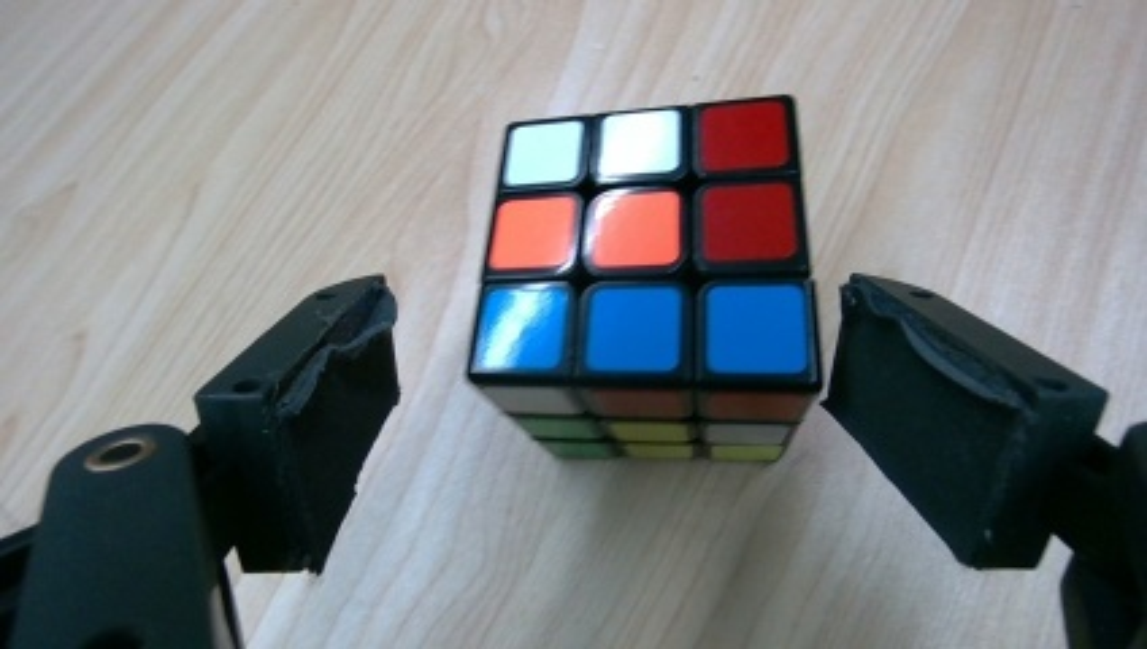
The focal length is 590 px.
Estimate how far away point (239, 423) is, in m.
0.067
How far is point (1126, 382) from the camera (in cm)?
12.4
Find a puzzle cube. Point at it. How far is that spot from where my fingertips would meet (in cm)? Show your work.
Where the fingertips would meet: pixel (626, 335), depth ≈ 11.2 cm
Puzzle cube: pixel (647, 347), depth ≈ 9.2 cm
Forward = object depth - fingertip depth = 9.2 - 11.2 = -2.0 cm
Right of the fingertips ≈ 0.2 cm
Down from the fingertips ≈ 0.2 cm
Distance = √(forward² + right² + down²) = √((-2.0)² + 0.2² + 0.2²) = 2.0 cm
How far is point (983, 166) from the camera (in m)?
0.152
